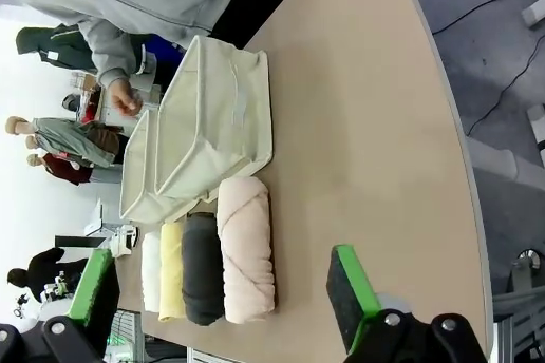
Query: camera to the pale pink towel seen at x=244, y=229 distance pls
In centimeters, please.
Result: About 53.7 cm
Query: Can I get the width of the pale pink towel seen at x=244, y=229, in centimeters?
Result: About 6.9 cm
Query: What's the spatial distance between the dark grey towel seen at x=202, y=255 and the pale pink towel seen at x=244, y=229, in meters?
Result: About 0.157 m
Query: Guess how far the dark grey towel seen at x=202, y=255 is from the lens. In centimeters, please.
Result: About 65.8 cm
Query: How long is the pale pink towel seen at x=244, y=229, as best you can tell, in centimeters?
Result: About 21.0 cm
